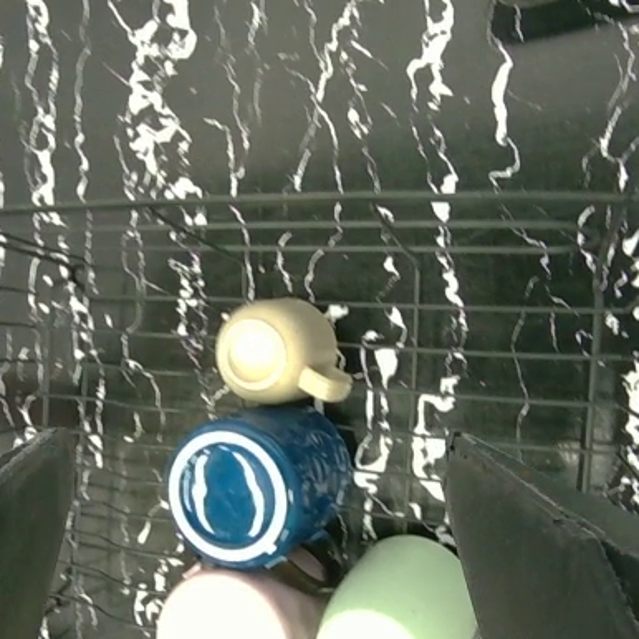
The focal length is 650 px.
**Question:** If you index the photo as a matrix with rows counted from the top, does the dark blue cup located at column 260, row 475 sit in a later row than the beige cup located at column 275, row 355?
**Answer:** Yes

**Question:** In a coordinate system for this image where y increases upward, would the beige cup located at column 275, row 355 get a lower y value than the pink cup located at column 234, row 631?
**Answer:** No

